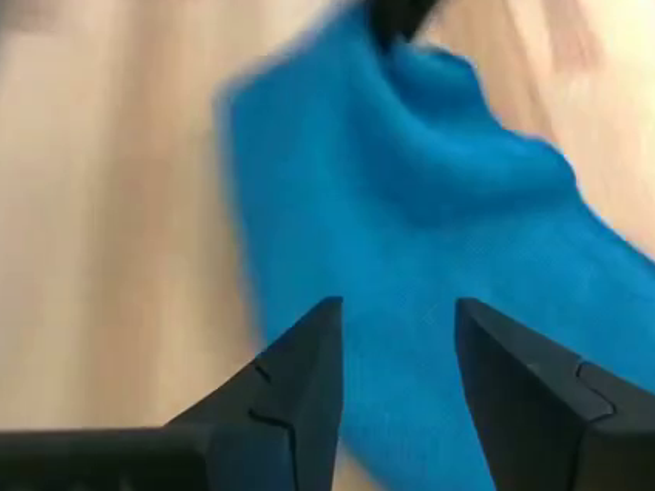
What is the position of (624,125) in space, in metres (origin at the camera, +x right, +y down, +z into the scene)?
(0.147, -0.059, 0.236)

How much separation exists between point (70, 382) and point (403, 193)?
0.139m

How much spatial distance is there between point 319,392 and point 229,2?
264 mm

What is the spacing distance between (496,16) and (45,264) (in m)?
0.256

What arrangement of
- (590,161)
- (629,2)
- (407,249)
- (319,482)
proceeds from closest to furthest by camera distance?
1. (319,482)
2. (407,249)
3. (590,161)
4. (629,2)

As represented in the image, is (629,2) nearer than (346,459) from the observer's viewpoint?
No

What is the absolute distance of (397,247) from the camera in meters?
0.189

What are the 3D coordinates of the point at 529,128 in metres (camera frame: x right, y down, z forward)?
(0.098, -0.057, 0.235)

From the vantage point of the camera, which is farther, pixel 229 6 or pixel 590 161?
pixel 229 6

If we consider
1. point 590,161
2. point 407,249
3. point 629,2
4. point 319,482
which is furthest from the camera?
point 629,2

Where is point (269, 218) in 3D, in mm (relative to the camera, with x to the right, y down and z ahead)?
(-22, -10, 193)

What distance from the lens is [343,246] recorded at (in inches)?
7.36

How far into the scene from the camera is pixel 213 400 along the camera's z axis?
6.5cm

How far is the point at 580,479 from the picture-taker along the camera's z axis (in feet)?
0.196

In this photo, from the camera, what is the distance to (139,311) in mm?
198

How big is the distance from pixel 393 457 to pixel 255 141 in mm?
128

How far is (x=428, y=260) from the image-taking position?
18.9cm

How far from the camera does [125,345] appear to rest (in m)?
0.193

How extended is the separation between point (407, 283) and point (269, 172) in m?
0.068

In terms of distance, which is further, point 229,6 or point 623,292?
point 229,6

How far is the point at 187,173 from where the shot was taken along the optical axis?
22.7cm

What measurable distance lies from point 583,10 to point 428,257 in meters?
0.196

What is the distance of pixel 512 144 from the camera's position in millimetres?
196
